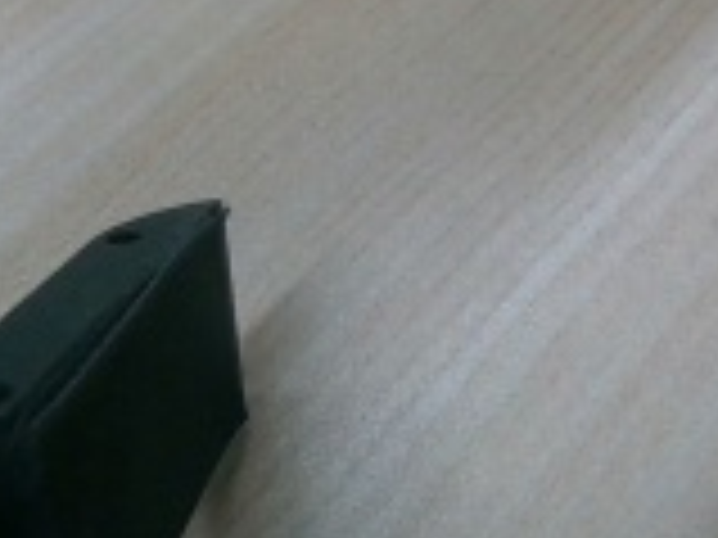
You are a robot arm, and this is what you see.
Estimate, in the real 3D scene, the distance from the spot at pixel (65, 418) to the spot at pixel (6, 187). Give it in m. 0.06
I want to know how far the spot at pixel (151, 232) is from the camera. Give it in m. 0.09
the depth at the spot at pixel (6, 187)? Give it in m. 0.12
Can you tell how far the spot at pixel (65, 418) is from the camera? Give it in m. 0.07
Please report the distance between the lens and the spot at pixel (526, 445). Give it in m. 0.10
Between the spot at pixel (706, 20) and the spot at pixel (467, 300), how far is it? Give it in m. 0.05
